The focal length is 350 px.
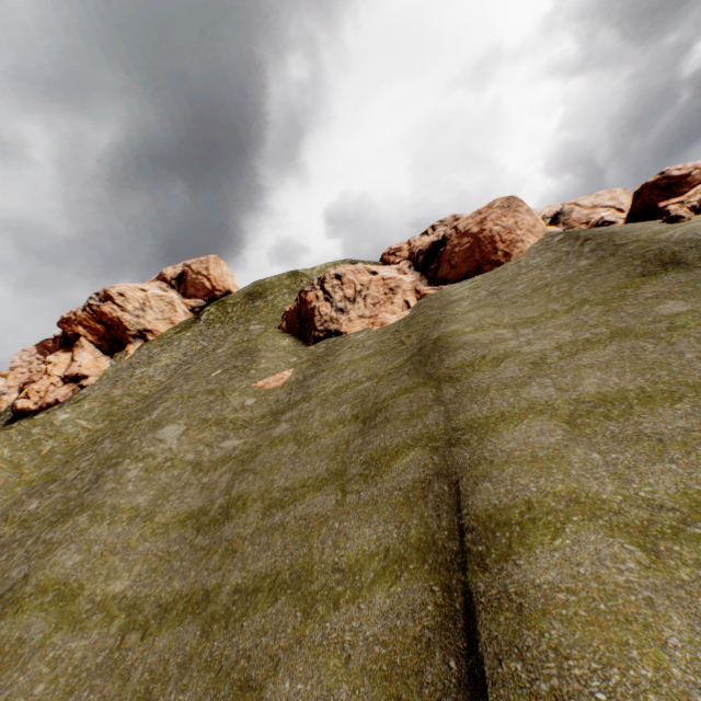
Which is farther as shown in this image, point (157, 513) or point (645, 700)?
point (157, 513)

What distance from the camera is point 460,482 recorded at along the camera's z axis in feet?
25.0

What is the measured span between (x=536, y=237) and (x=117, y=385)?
1592 inches

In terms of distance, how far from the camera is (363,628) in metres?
6.17

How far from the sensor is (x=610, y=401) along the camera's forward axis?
8.01 meters

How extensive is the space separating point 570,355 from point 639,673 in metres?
8.35

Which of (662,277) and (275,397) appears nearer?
(662,277)

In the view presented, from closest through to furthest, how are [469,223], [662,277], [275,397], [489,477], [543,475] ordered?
[543,475]
[489,477]
[662,277]
[275,397]
[469,223]

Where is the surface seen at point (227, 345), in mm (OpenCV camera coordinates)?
(-12876, -515, 36625)

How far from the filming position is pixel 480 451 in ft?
27.0

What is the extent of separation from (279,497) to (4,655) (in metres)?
8.61

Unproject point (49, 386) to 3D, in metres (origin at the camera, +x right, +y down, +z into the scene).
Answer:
(-39.75, 4.71, 46.34)

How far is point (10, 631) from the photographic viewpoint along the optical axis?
10727 mm

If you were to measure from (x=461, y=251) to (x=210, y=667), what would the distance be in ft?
87.0

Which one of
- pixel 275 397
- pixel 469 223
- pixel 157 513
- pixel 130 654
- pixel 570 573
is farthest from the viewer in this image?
pixel 469 223

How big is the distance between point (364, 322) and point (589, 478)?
21884 mm

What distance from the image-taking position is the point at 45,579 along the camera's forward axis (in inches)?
486

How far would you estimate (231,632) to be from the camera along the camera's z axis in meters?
7.62

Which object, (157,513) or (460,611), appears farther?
(157,513)

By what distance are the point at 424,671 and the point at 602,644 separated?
2423mm

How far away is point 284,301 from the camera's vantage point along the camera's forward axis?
46.1 m

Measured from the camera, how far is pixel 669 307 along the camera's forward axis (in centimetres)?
1053

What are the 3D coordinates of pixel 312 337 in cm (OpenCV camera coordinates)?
(-316, -105, 2934)
